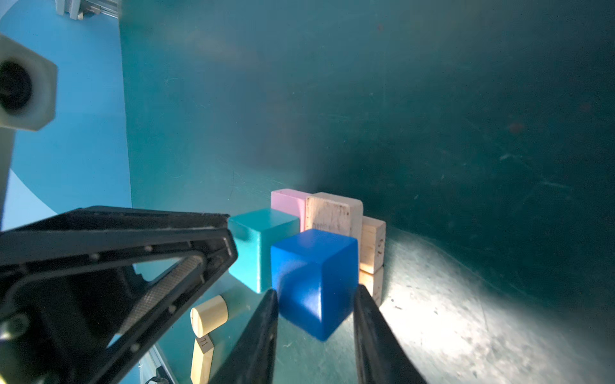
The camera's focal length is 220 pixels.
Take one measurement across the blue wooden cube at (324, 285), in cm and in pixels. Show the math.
Real size ≈ 3.8 cm
Edge pixels: (273, 287), (357, 284)
Apparent size = √((357 - 273)² + (287 - 284)²) = 84 px
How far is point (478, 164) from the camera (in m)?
0.094
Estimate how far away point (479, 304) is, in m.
0.097
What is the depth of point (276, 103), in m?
0.173
